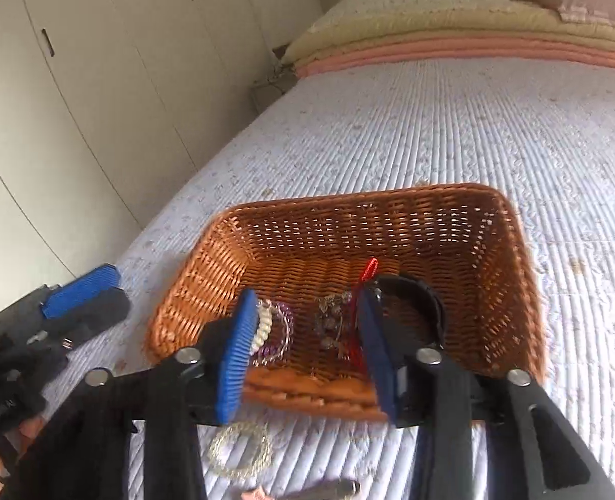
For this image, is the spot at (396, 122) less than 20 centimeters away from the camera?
No
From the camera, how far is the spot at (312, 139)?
55 centimeters
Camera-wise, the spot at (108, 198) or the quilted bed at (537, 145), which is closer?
The quilted bed at (537, 145)
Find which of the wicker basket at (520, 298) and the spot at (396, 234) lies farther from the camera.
The spot at (396, 234)
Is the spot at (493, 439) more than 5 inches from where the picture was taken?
No
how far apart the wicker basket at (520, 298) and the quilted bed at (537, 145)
32 centimeters
